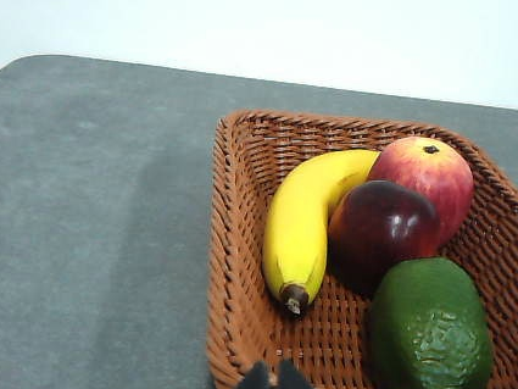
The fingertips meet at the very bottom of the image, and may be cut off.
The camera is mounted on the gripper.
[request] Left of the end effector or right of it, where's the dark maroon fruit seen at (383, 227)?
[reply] right
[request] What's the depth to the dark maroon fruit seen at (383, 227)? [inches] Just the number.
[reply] 11.9
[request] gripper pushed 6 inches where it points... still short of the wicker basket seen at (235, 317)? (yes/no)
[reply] no
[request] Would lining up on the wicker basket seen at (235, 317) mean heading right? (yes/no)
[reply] no
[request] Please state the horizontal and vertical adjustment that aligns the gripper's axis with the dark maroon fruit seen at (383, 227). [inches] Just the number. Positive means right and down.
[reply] 2.3, 1.0
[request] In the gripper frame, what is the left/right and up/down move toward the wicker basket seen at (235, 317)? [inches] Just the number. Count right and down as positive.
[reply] -0.6, 1.3
